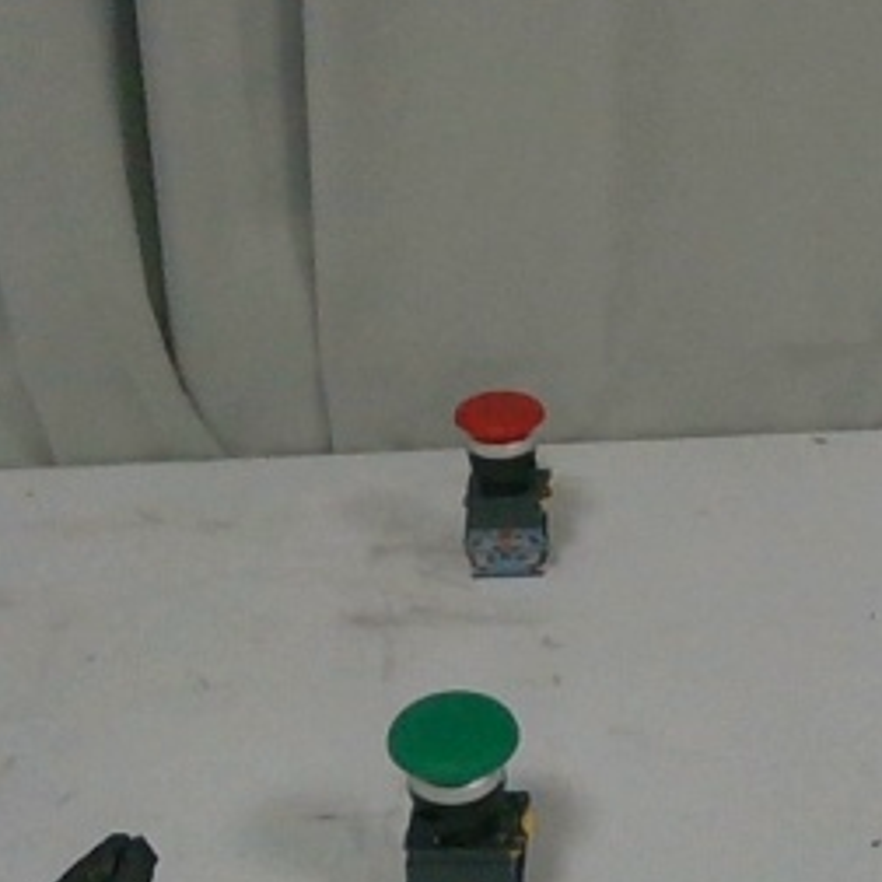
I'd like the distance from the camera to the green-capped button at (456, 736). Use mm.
401 millimetres.
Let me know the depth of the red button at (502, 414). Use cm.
58.6 centimetres.
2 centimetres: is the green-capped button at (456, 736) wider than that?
Yes.
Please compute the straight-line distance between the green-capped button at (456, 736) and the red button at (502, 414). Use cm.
21.4 centimetres.
